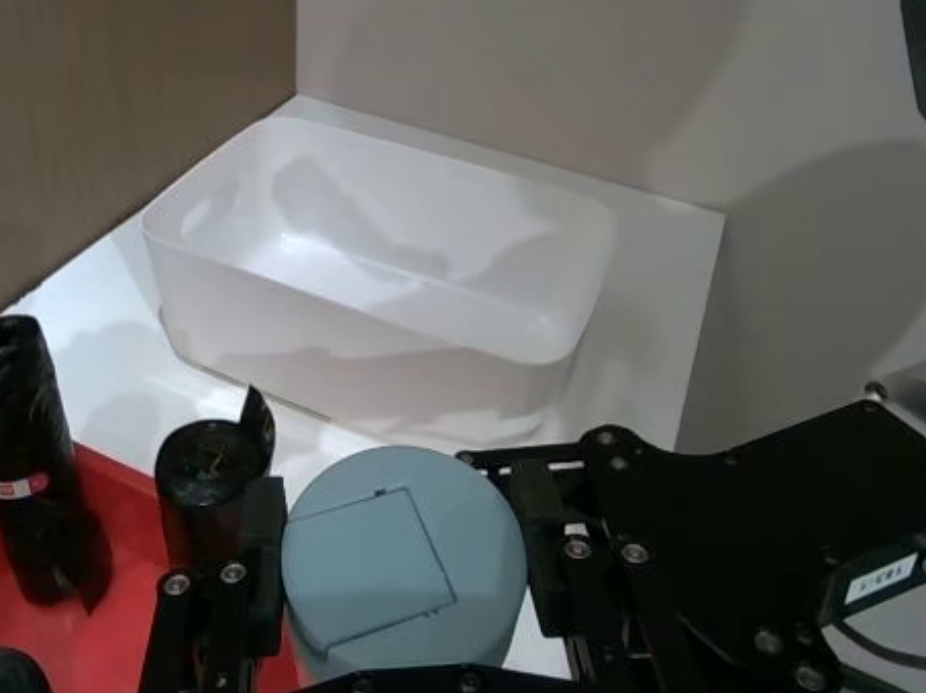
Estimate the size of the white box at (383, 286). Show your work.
True size ≈ 32.7 cm
Endpoints: (144, 220), (578, 340)
Size in the image = √((578 - 144)² + (340 - 220)²) = 450 px
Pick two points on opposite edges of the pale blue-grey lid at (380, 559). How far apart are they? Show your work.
True size ≈ 4.9 cm
Endpoints: (284, 568), (522, 548)
Size in the image = √((522 - 284)² + (568 - 548)²) = 239 px
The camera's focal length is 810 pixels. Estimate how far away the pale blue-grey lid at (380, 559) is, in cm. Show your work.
Depth = focal length · true size / size in the image = 810 · 4.9 / 239 = 16.6 cm
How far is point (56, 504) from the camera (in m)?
0.403
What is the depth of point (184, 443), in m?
0.329
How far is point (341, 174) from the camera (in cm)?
66.7
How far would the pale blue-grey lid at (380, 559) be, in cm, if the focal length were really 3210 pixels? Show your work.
Depth = focal length · true size / size in the image = 3210 · 4.9 / 239 = 65.8 cm
